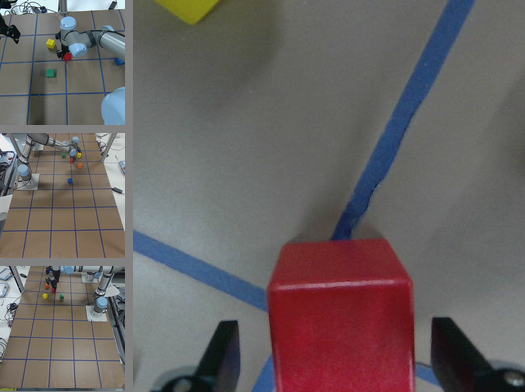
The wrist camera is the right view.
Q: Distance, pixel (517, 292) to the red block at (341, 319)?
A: 96mm
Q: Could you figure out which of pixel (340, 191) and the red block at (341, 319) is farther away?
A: pixel (340, 191)
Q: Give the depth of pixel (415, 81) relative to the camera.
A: 163mm
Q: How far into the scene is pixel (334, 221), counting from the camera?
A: 173mm
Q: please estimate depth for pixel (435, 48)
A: 160mm
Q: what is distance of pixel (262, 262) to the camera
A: 177mm
